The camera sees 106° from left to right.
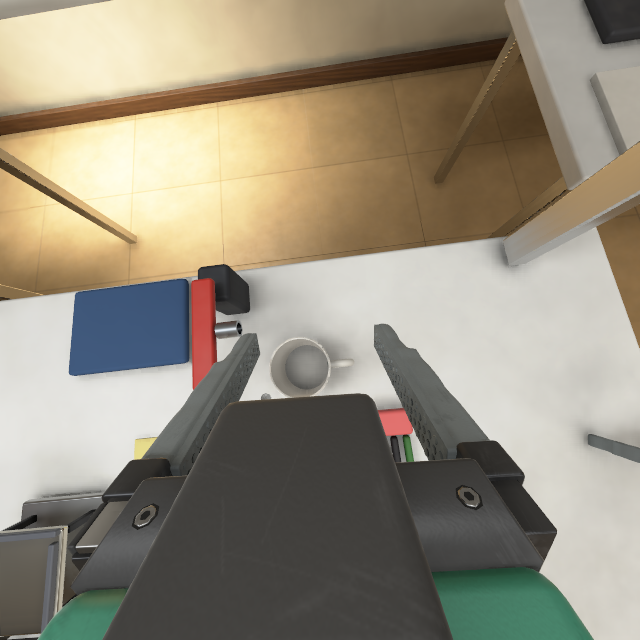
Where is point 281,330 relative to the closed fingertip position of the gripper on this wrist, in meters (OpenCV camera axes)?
(-0.068, 0.006, 0.270)

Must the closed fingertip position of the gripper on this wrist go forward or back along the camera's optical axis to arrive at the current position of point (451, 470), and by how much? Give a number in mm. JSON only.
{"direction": "back", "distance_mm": 114}

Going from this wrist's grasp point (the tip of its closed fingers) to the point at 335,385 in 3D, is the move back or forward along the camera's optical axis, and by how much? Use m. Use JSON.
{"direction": "forward", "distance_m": 0.247}

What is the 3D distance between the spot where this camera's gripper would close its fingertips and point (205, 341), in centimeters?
20.5

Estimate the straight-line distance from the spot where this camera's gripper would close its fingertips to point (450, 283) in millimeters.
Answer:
368

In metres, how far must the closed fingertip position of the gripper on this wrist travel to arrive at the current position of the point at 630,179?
0.370

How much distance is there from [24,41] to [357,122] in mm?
1923

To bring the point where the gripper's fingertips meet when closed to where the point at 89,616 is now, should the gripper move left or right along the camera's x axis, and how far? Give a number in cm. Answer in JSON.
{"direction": "left", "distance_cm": 3.3}

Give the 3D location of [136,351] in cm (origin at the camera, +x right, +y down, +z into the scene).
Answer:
(-32.8, 5.6, 42.7)

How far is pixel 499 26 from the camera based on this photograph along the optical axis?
149.2cm

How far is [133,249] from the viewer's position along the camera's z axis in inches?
59.12

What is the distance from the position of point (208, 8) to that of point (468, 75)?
1618mm

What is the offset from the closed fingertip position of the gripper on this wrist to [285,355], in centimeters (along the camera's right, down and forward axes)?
(-5.5, 4.6, 23.2)

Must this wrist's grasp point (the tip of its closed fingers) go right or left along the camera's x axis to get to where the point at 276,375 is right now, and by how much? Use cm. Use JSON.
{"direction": "left", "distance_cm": 6.2}

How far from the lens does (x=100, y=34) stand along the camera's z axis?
1.338 m

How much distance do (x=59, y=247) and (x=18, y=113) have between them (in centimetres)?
106.9

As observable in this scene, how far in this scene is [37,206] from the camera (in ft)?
5.252

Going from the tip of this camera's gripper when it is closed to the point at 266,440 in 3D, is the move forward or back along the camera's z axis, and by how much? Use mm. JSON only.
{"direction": "back", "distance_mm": 129}

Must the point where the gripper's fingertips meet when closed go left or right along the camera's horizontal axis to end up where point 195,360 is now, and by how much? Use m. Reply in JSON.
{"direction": "left", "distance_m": 0.157}

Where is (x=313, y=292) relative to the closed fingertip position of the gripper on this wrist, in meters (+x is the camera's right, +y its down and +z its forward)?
(-0.009, -0.065, 0.279)
